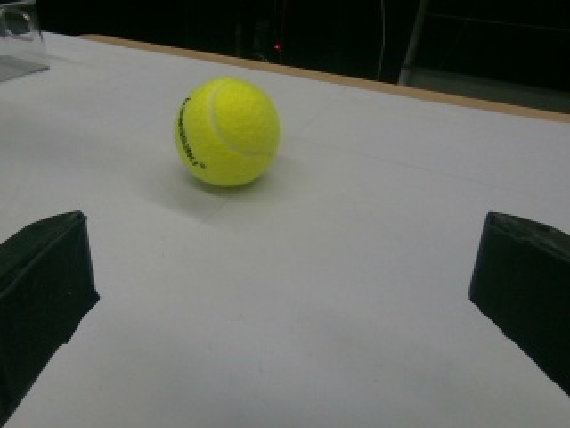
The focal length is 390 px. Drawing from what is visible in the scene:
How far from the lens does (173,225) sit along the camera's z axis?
0.22 metres

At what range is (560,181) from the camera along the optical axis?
29.7 cm

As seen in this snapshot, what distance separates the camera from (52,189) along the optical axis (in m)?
0.24

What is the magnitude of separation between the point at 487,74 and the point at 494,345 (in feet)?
4.97

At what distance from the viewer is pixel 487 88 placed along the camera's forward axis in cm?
146.1

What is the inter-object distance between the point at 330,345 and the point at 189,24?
1.50 metres

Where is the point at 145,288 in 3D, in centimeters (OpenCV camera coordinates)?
(-6.7, 3.5, 17.9)

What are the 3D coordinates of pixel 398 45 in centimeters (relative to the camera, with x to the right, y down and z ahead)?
(42.3, -63.7, 150.6)

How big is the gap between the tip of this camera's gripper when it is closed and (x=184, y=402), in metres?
0.07

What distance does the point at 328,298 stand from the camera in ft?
0.61

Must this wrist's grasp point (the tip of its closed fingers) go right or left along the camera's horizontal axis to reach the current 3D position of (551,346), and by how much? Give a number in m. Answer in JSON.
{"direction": "right", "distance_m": 0.052}

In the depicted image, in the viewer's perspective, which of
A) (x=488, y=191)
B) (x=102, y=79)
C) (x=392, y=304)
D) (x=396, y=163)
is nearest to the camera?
(x=392, y=304)

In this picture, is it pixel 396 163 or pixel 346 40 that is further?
pixel 346 40

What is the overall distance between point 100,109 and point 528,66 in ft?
4.87

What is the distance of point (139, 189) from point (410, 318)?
176 mm

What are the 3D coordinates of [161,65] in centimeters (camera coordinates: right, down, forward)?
(-15.3, -18.3, 46.2)

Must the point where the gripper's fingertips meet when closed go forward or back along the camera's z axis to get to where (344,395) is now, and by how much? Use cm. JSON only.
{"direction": "forward", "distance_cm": 3.5}

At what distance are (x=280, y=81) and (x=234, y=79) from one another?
0.714 ft

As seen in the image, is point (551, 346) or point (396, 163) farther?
point (396, 163)

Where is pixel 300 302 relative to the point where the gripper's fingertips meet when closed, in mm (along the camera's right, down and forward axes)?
(9, 33, 70)

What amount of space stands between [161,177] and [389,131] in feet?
0.65

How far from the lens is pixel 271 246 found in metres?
0.21

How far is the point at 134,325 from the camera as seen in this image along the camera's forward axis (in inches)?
6.36

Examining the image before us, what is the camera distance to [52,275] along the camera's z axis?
6.9 centimetres

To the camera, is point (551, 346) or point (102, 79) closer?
point (551, 346)

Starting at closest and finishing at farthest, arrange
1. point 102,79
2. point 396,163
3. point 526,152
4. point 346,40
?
point 396,163
point 526,152
point 102,79
point 346,40

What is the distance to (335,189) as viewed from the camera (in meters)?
0.26
